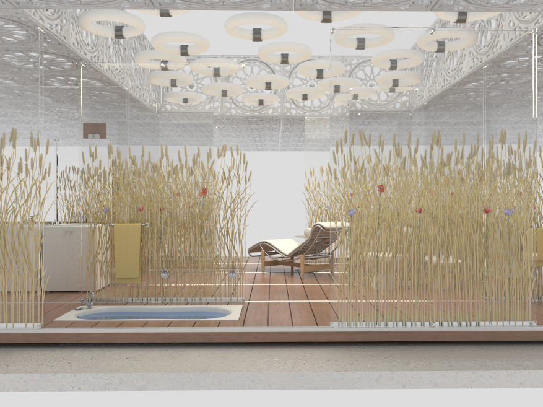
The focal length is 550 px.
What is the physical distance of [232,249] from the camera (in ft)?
19.7

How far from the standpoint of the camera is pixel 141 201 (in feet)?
19.7

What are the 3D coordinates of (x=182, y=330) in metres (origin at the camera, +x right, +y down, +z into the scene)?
(-0.77, 1.10, 4.76)

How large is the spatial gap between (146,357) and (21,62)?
2712 millimetres

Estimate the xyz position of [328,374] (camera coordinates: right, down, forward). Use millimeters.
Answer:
(423, 1267, 4067)

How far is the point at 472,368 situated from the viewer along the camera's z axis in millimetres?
4113

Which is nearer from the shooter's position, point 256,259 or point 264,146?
point 256,259

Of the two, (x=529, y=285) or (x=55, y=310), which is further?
(x=55, y=310)

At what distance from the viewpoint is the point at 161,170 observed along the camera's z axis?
5.99 metres

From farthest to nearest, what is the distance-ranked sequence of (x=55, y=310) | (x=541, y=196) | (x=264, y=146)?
(x=264, y=146)
(x=541, y=196)
(x=55, y=310)

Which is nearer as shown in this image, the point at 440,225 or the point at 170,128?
the point at 440,225

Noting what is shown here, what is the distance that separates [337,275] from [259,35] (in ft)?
10.3

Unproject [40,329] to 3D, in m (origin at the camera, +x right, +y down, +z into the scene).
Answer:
(-1.98, 1.09, 4.77)

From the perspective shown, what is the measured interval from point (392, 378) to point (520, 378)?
957 mm

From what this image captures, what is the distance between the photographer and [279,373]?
4.07 metres

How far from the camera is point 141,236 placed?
5998 mm

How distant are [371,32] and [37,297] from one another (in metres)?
3.67

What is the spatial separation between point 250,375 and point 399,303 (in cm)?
149

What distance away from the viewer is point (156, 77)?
5990 millimetres

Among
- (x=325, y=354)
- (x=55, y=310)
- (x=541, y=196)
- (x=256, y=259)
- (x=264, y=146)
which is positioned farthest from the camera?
(x=264, y=146)

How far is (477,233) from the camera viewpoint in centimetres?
473

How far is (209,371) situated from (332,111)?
2.35m

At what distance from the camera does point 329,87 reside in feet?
30.9
